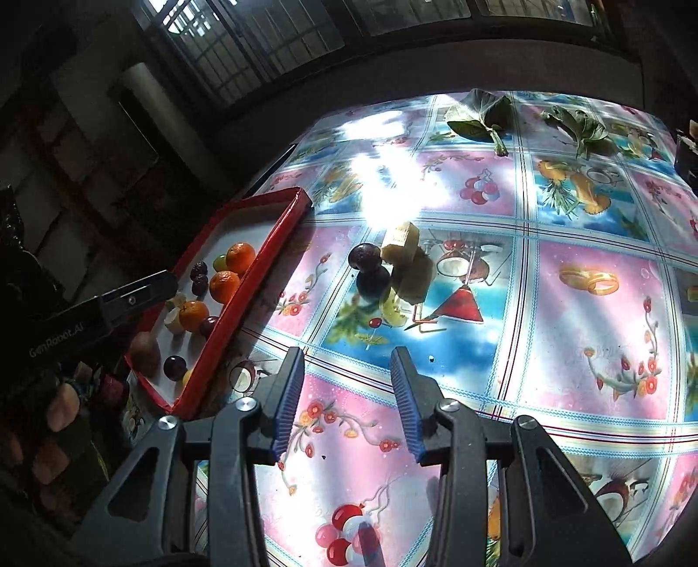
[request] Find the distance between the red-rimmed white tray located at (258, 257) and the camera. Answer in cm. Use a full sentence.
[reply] The estimated depth of the red-rimmed white tray located at (258, 257) from the camera is 25.4cm.
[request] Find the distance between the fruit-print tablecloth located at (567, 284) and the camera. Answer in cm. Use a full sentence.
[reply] The estimated depth of the fruit-print tablecloth located at (567, 284) from the camera is 14.0cm.
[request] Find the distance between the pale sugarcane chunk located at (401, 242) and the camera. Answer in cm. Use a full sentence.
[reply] The estimated depth of the pale sugarcane chunk located at (401, 242) from the camera is 19.4cm.
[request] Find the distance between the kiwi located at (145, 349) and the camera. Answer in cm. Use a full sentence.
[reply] The estimated depth of the kiwi located at (145, 349) from the camera is 25.7cm.
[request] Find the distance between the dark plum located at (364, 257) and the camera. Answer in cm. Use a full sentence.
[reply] The estimated depth of the dark plum located at (364, 257) from the camera is 20.8cm.
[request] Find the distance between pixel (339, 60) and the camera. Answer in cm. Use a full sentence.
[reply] The estimated depth of pixel (339, 60) from the camera is 100.5cm.
